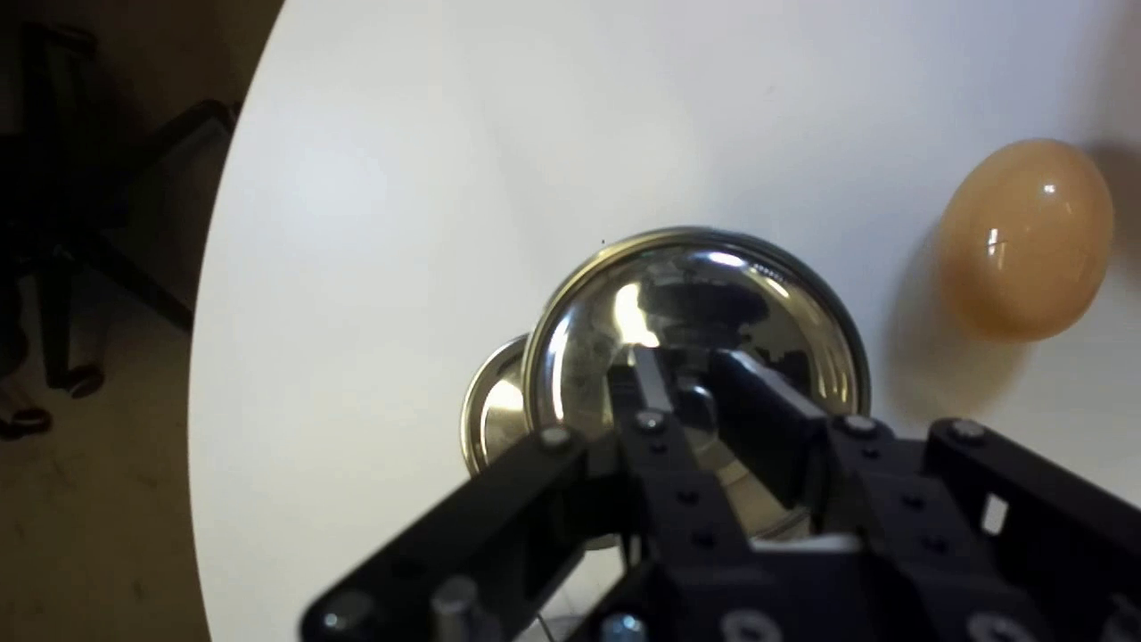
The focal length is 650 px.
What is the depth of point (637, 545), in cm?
11.3
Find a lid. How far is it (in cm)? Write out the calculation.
Position in the image: (687, 286)
Edges: (527, 341), (847, 314)
Span in pixels = √((847 − 527)² + (341 − 314)²) = 321 px
Real span ≈ 8.8 cm
Depth = focal length × real span ÷ span in pixels = 650 × 8.8 ÷ 321 = 17.8 cm
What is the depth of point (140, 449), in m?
1.425
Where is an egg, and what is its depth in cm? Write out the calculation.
Position in the image: (1023, 242)
Edges: (1025, 140), (1025, 341)
Span in pixels = 341 − 140 = 201 px
Real span ≈ 6.0 cm
Depth = focal length × real span ÷ span in pixels = 650 × 6.0 ÷ 201 = 19.4 cm
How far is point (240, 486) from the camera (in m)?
0.355
